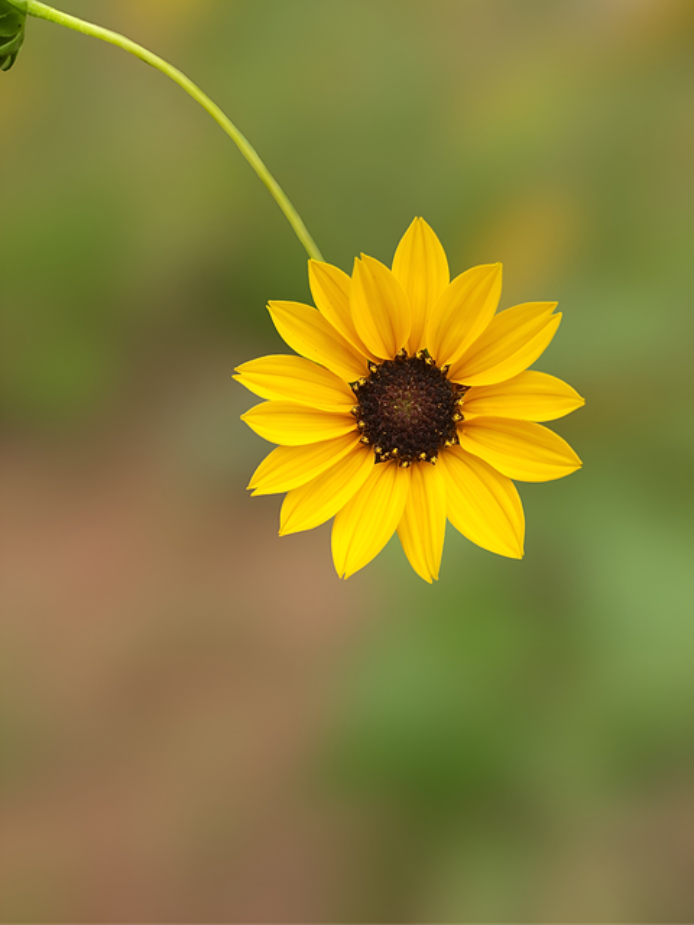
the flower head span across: 2 inches.
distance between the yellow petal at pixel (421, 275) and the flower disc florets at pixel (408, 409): 1 inch.
